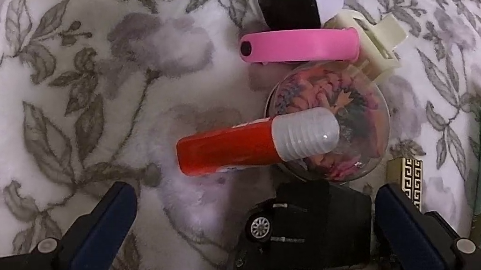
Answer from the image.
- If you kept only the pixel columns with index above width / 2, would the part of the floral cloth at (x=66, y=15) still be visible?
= no
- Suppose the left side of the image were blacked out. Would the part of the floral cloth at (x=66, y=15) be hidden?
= yes
